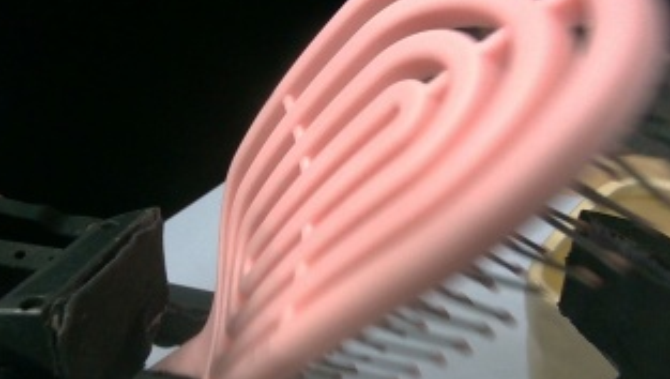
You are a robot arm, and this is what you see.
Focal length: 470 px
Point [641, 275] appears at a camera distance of 7.4 cm.
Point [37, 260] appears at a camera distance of 13.6 cm.
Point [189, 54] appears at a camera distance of 111.8 cm.
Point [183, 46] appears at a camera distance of 110.2 cm.
